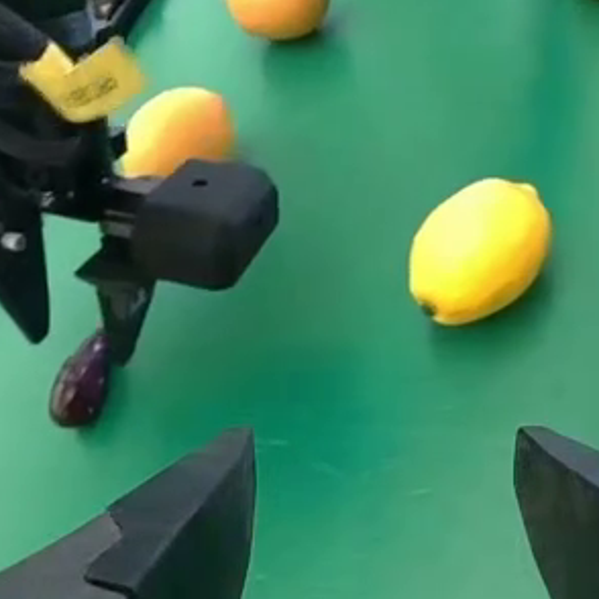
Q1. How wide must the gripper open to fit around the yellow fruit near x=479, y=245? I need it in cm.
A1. ~6.3 cm.

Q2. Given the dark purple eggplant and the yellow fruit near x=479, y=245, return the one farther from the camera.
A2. The dark purple eggplant.

